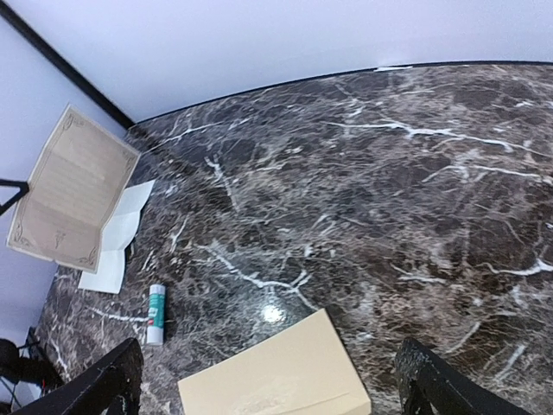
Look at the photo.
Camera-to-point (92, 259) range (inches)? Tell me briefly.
18.4 inches or so.
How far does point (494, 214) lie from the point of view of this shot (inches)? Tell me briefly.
Around 9.8 inches.
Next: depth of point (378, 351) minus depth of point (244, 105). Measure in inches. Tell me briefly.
Something like -12.7 inches.
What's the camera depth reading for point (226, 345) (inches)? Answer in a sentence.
I'd say 13.1 inches.
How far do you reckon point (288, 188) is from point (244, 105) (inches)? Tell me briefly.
Around 10.1 inches, point to point.
